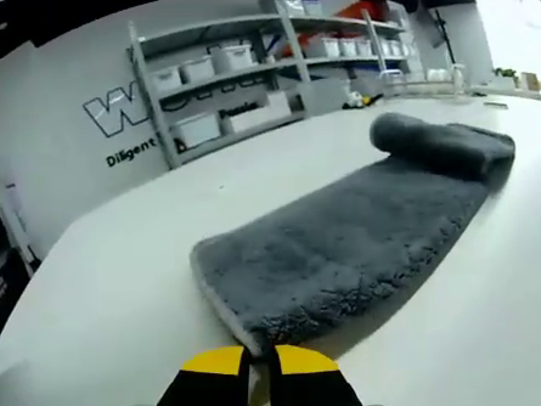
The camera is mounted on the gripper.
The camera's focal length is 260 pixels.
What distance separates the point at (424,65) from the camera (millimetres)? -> Depth: 3928 mm.
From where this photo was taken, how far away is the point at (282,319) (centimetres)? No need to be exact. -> About 12 cm.
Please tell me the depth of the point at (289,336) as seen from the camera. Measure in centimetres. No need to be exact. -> The point at (289,336) sits about 11 cm away.
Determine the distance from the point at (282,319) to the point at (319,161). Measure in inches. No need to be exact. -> Straight line: 15 in.
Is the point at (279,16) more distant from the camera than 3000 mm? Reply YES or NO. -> NO.
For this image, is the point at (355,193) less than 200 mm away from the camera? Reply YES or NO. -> NO.
